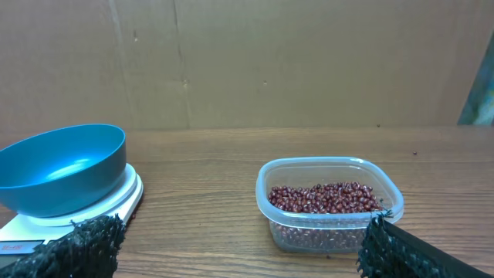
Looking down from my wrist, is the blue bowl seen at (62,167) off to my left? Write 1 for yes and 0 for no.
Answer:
1
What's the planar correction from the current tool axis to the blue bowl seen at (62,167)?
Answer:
Left 294 mm; down 137 mm.
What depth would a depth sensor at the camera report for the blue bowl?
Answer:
~398 mm.
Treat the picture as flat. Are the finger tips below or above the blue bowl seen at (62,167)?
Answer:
Below.
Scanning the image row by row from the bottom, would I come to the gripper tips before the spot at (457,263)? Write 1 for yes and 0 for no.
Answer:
0.
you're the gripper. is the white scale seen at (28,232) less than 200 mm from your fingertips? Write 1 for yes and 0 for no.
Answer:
0
